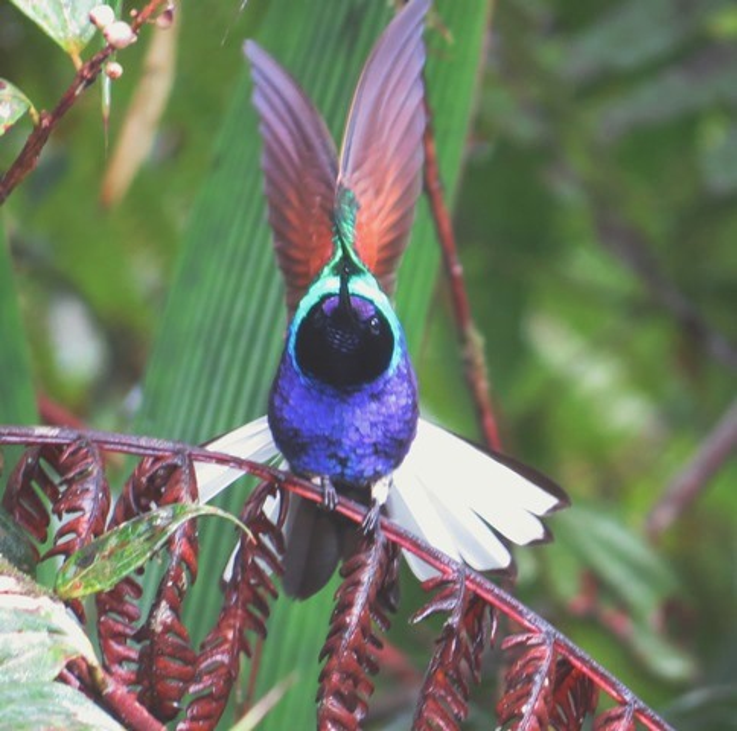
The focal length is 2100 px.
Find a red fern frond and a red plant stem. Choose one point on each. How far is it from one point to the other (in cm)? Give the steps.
Red fern frond: at (168, 605), depth: about 35.6 cm
Red plant stem: at (460, 294), depth: about 51.7 cm
Gap in the image plane: about 8.1 cm
Depth gap = 51.7 - 35.6 = 16.1 cm
Distance = sqrt(gap in the image plane^2 + depth gap^2) = sqrt(8.1^2 + 16.1^2) = 18.0 cm
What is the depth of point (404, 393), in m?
0.464
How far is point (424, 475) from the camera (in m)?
0.470
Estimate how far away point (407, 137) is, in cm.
47.5
